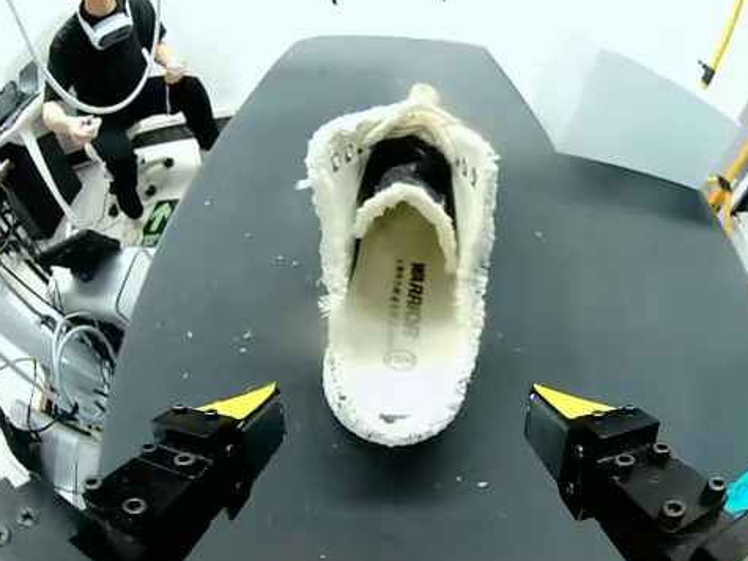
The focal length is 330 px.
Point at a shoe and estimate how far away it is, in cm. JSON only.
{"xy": [400, 182], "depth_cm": 16.0}
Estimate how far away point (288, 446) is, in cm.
15.6
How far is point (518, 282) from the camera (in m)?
0.231
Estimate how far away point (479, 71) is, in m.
0.448
